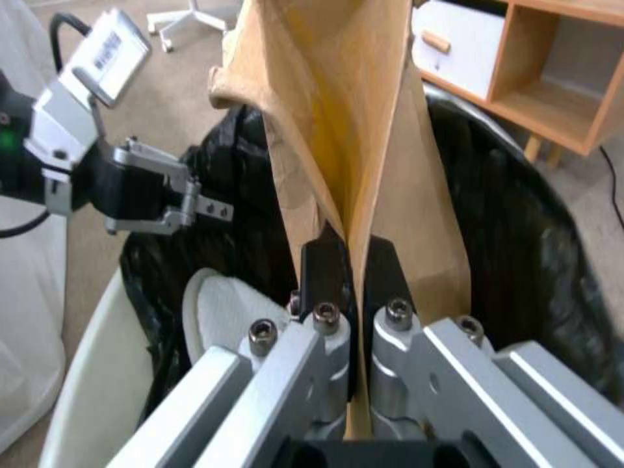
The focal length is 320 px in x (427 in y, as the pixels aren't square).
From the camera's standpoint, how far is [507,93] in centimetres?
102.0

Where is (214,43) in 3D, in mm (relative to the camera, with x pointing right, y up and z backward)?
(-607, 893, -1934)

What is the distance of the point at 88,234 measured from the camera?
91.2cm

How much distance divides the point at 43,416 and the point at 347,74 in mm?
772

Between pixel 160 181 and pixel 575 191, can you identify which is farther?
pixel 575 191

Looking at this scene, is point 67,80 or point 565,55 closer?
point 67,80

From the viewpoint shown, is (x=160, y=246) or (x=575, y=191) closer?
(x=160, y=246)

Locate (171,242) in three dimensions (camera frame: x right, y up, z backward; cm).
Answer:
(-11.9, -0.4, -26.4)

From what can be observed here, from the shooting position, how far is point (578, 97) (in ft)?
3.242

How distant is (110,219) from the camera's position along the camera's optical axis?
0.220 metres

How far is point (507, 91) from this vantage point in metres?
1.030

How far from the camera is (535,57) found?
1.045 metres

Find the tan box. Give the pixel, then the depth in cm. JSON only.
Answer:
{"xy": [345, 99], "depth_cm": 13.6}

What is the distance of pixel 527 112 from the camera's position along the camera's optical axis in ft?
3.082

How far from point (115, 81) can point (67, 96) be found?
28 millimetres

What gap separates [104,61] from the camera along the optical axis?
204 millimetres

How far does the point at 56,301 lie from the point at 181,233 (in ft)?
2.234

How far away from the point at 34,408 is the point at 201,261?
55.3cm
